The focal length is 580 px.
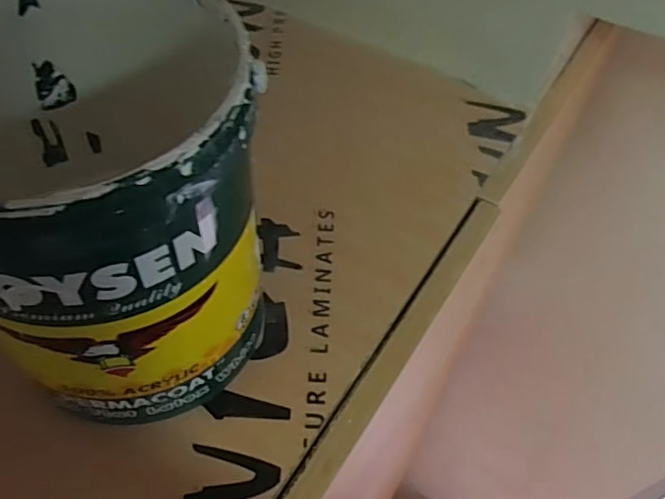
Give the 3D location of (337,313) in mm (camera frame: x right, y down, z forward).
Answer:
(4, 46, 416)

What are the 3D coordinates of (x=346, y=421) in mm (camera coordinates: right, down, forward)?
(9, 111, 367)

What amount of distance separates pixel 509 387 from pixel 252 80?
1887 mm

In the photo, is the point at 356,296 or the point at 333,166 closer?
the point at 356,296

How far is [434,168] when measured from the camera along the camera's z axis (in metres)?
0.51

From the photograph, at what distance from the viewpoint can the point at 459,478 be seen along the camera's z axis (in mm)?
2336

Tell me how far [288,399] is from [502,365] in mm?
1726

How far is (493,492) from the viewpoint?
7.112 feet

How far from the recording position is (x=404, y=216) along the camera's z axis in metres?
0.48

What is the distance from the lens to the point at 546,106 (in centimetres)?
57.1

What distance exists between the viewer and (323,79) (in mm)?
579

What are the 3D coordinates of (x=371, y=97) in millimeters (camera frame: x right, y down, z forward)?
(37, -142, 566)

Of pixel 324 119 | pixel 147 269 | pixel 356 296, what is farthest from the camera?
pixel 324 119

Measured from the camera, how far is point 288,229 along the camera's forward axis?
46.2 centimetres

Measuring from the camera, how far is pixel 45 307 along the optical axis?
0.25 metres

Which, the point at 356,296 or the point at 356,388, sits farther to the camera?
the point at 356,296

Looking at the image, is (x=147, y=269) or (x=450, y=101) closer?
(x=147, y=269)

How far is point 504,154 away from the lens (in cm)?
52.6

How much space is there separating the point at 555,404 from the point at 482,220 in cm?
157.8

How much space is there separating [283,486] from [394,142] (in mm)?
315

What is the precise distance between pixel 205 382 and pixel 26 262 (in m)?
0.15

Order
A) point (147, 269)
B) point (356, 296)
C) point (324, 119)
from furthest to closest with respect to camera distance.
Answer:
point (324, 119), point (356, 296), point (147, 269)

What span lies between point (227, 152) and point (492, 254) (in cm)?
173.0
